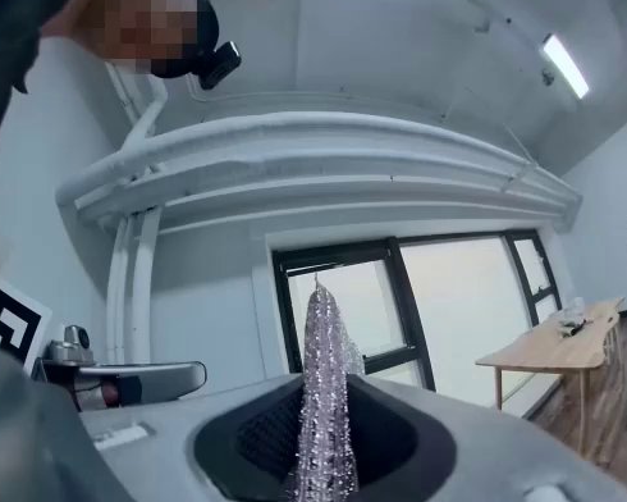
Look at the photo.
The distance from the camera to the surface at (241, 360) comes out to 0.83 m.
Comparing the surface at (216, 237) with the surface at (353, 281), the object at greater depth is the surface at (353, 281).
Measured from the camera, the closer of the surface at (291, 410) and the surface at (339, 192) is the surface at (291, 410).
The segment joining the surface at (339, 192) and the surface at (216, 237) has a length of 0.82 m.
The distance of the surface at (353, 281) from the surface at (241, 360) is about 0.92 m.
